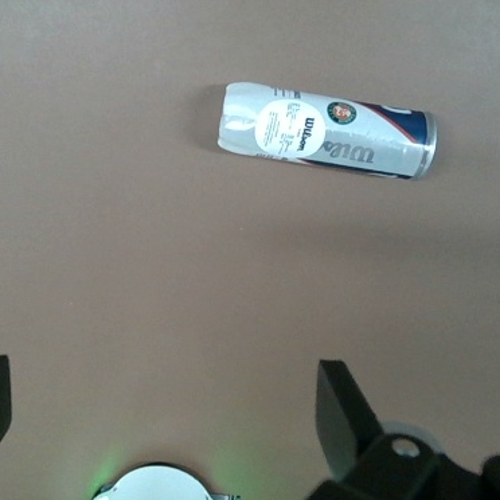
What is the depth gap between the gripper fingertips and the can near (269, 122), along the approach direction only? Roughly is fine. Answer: about 36 centimetres
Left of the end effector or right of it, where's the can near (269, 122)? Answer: right
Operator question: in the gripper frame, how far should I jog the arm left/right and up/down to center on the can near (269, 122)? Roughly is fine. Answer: 8 centimetres right, 10 centimetres up
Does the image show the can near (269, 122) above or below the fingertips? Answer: above
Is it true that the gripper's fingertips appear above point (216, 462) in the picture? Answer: yes
